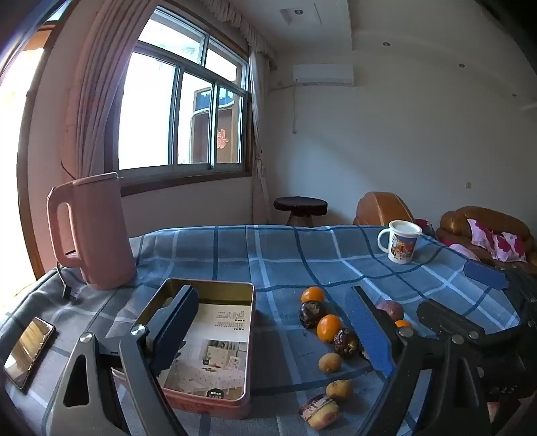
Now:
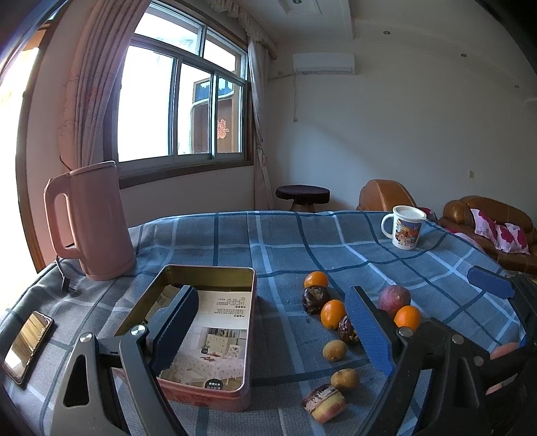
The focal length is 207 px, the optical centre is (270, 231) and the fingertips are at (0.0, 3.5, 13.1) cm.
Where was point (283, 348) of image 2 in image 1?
[281, 360]
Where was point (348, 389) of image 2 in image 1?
[343, 399]
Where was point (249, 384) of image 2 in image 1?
[250, 394]
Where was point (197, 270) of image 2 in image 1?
[198, 283]
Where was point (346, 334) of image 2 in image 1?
[341, 348]
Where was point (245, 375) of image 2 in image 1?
[246, 385]
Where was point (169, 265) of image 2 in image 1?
[170, 278]
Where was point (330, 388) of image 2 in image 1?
[325, 398]
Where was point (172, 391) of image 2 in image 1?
[175, 399]
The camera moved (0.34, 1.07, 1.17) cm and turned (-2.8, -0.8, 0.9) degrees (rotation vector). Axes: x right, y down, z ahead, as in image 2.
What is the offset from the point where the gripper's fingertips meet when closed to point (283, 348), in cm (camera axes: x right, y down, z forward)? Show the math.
In image 1: (281, 360)
Lens distortion: too large to triangulate
Estimated depth: about 21.5 cm
Right of the camera: about 1.5 cm
Down from the camera: about 13.7 cm
Offset = (right, down, depth) - fingertips = (1.5, 13.7, 21.5) - (0.0, 3.5, 13.1) = (1.5, 10.2, 8.4) cm
Is that point where the fingertips would close? no
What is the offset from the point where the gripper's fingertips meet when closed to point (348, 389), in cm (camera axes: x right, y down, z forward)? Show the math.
In image 1: (343, 399)
Lens distortion: too large to triangulate
Estimated depth: about 14.6 cm
Right of the camera: about 7.6 cm
Down from the camera: about 15.4 cm
Offset = (right, down, depth) - fingertips = (7.6, 15.4, 14.6) - (0.0, 3.5, 13.1) = (7.6, 11.9, 1.5) cm
Is that point where the fingertips would close? no
